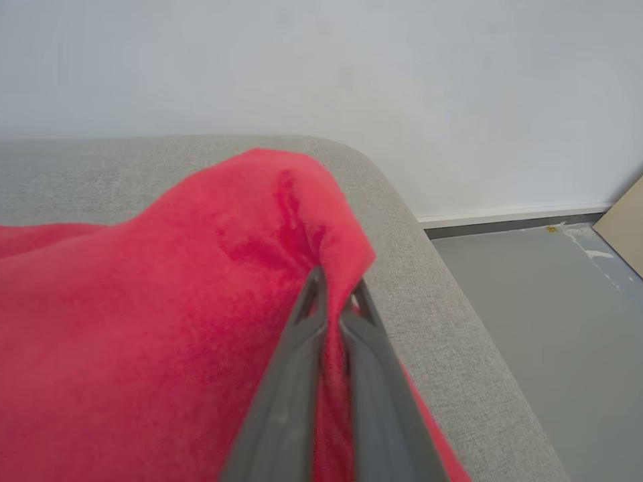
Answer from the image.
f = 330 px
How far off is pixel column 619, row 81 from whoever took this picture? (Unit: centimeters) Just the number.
49.0

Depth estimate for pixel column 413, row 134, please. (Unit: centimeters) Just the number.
48.9

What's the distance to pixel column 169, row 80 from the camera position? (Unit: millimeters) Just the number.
381

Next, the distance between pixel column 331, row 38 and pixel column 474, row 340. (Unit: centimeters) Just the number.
35.5

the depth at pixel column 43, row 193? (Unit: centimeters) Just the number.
24.7

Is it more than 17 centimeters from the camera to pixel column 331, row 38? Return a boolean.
true

